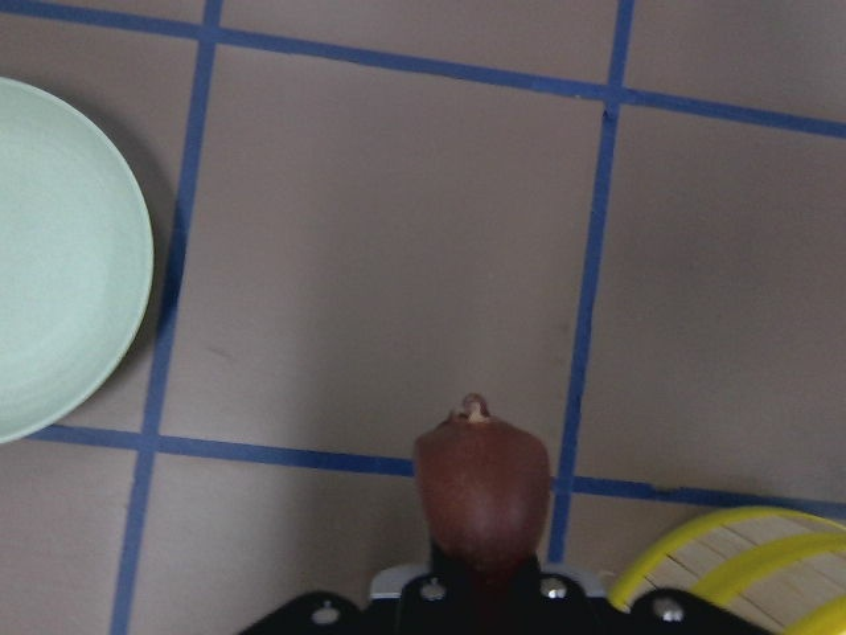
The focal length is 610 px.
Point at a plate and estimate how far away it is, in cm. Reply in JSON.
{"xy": [74, 218], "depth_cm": 34.5}
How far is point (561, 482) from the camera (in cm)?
36.4
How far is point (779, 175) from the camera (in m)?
0.38
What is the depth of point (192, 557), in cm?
34.6
